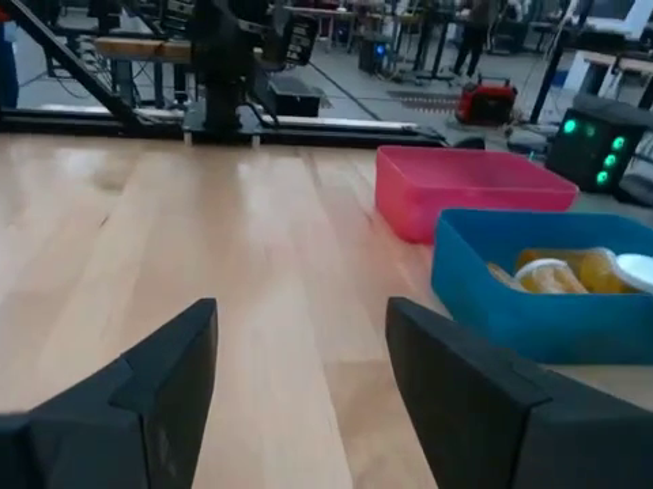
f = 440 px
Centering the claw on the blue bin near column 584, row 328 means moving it two hundred one millimetres right and one hundred millimetres down.
